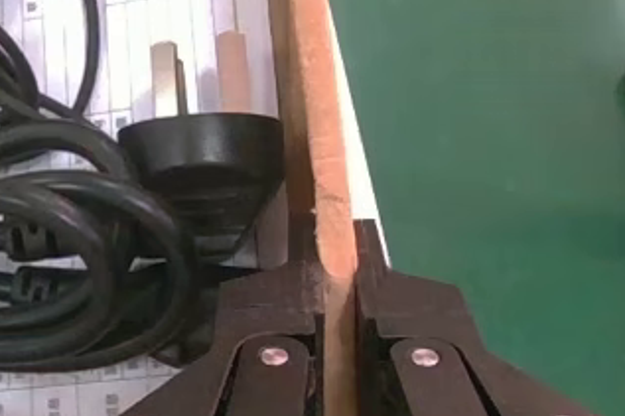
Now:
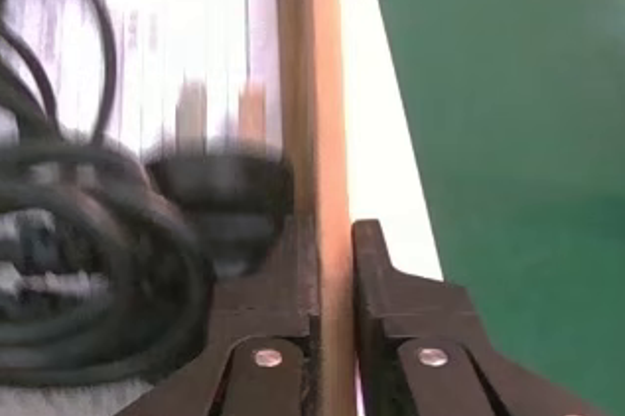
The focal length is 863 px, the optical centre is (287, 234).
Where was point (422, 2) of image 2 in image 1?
[407, 24]
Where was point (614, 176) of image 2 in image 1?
[596, 192]
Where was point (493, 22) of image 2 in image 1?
[477, 42]
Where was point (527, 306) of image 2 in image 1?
[513, 321]
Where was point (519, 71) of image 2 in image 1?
[503, 90]
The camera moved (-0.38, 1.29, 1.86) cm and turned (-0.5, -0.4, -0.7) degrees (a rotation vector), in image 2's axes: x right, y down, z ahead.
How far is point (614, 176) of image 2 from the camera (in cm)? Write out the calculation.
Same point in image 1: (596, 192)
Lens distortion: small
Corrected for the turn = (596, 192) rotated by (0.5, 0.4, 0.7) degrees = (603, 188)
Parallax in y = 188 - 176 = 12 px
Pixels from centre = 188 - 234 = -46 px
Depth = (focal length * move down - pixels from centre * move ahead) / parallax = (863 * 1.29 - (-46) * 1.86) / 12 = (1113.27 - (-85.56)) / 12 = 1198.83 / 12 = 99.9 cm
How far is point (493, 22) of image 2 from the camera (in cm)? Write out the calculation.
Same point in image 1: (477, 42)
Lens distortion: small
Corrected for the turn = (477, 42) rotated by (0.5, 0.4, 0.7) degrees = (486, 36)
Parallax in y = 36 - 22 = 14 px
Pixels from centre = 36 - 234 = -198 px
Depth = (focal length * move down - pixels from centre * move ahead) / parallax = (863 * 1.29 - (-198) * 1.86) / 14 = (1113.27 - (-368.28)) / 14 = 1481.55 / 14 = 105.8 cm
